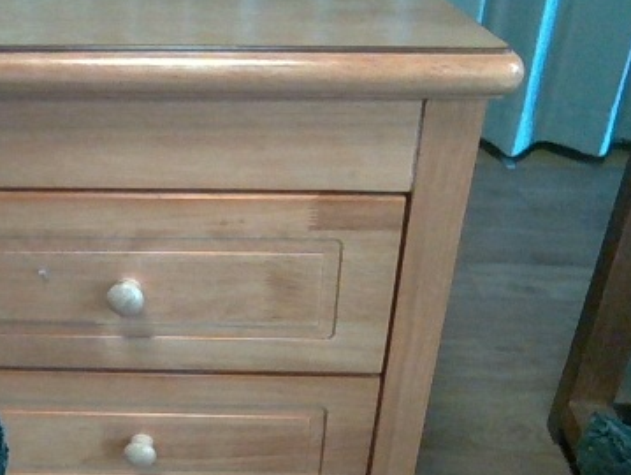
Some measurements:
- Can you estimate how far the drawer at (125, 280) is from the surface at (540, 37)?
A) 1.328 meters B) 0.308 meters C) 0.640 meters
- A) 1.328 meters
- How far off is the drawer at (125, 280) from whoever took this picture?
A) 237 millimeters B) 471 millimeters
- B) 471 millimeters
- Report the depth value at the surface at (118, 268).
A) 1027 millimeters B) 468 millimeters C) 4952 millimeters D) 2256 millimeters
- B) 468 millimeters
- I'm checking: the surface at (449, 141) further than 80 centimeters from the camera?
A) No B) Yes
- A) No
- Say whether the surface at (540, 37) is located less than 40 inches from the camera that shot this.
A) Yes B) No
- B) No
